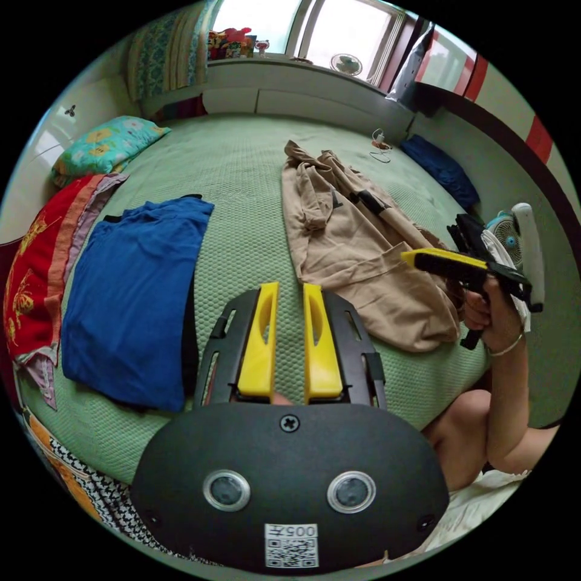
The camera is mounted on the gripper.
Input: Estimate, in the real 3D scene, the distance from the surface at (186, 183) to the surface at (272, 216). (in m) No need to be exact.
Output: 0.31 m
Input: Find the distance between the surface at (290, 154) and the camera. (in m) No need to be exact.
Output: 0.44 m
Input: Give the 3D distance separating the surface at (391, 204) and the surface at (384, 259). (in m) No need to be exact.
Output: 0.31 m
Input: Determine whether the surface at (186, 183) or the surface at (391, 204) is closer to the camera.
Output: the surface at (186, 183)
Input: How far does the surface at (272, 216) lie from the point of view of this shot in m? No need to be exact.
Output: 0.35 m
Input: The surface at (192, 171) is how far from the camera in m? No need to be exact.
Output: 0.42 m
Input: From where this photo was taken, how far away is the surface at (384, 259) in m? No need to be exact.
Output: 0.34 m
